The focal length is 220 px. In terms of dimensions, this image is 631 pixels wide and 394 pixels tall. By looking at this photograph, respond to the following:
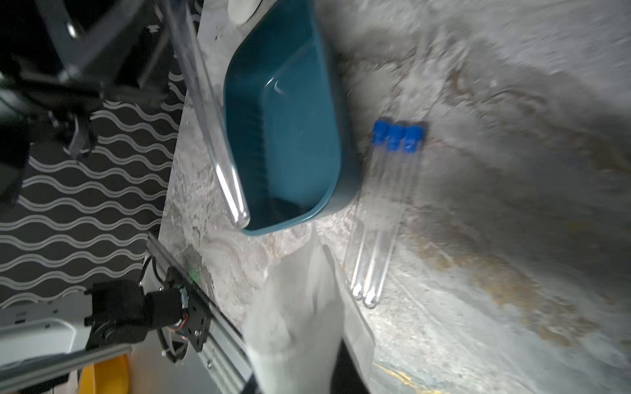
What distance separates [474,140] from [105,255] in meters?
0.816

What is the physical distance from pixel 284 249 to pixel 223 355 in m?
0.205

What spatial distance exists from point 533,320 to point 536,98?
140mm

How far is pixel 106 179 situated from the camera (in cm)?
56.6

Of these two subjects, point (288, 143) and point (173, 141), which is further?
point (173, 141)

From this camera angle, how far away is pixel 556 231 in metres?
0.141

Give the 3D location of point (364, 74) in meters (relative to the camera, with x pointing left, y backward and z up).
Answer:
(-0.065, -0.247, 0.124)

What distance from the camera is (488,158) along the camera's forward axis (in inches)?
6.60

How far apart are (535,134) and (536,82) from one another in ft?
0.115

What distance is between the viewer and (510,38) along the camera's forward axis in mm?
167

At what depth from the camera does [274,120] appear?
1.094 feet

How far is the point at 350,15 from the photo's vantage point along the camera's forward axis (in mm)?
269

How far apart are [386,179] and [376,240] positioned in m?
0.057

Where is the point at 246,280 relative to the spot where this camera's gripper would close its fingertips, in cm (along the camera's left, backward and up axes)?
(9.1, -24.3, -7.5)

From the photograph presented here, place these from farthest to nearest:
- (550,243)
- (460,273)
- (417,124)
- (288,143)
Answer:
(288,143) → (417,124) → (460,273) → (550,243)

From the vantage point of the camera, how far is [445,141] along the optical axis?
0.614ft

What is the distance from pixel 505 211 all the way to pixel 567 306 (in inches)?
2.35

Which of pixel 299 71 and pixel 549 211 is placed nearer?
pixel 549 211

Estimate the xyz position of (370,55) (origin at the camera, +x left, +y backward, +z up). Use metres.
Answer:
(-0.072, -0.244, 0.142)

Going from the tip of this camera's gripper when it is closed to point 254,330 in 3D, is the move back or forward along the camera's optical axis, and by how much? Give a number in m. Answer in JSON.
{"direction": "back", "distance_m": 0.017}

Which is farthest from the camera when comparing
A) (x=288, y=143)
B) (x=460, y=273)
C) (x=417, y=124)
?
(x=288, y=143)

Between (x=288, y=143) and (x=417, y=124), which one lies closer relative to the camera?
(x=417, y=124)

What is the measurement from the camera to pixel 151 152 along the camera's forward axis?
625mm

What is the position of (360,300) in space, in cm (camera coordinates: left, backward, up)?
(-5.4, -21.9, -10.0)

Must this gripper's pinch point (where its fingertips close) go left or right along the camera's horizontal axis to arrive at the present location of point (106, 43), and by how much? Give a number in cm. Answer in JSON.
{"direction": "left", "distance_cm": 11.3}

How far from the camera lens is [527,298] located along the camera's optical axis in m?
0.145

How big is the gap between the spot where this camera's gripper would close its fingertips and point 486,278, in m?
0.146
